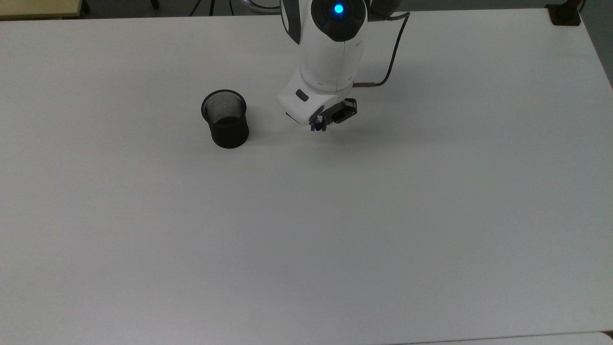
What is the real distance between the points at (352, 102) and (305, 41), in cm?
24.0
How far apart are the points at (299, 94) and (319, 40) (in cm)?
12.8
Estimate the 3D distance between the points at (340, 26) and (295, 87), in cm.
15.0
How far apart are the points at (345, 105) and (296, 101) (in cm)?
14.2
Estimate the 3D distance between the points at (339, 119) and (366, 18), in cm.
28.9
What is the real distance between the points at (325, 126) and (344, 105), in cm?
9.1
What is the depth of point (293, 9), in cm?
57.4
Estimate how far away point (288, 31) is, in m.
0.605
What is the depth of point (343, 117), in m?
0.797
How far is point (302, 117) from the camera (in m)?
0.643
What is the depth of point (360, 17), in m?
0.523
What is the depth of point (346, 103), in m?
0.767
